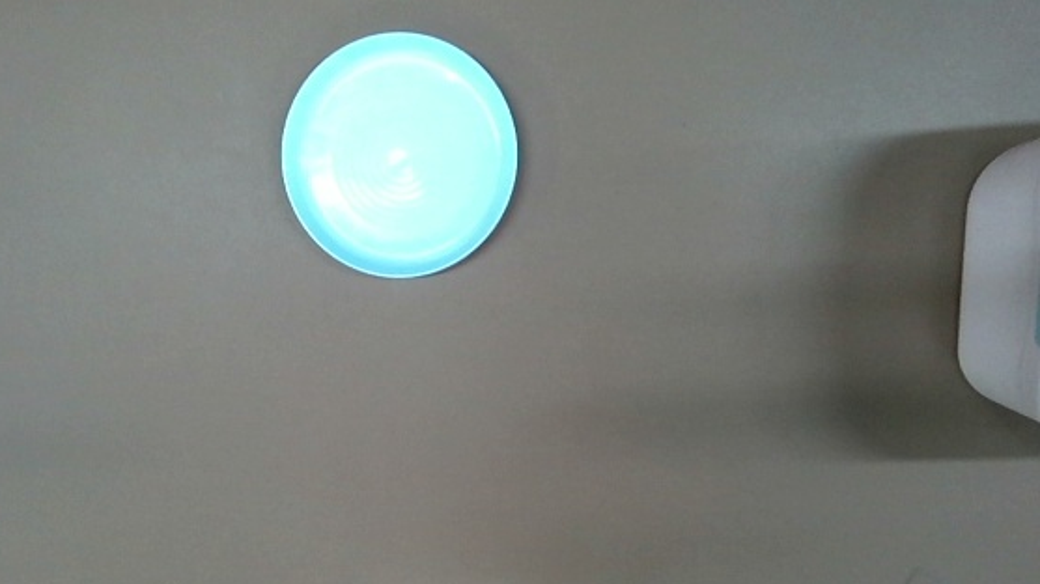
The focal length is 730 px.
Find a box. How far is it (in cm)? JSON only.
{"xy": [1003, 282], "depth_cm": 48.1}
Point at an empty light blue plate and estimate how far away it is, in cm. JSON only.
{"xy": [400, 153], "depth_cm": 57.3}
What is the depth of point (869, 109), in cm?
54.1
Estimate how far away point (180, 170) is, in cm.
59.5
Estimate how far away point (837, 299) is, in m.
0.568
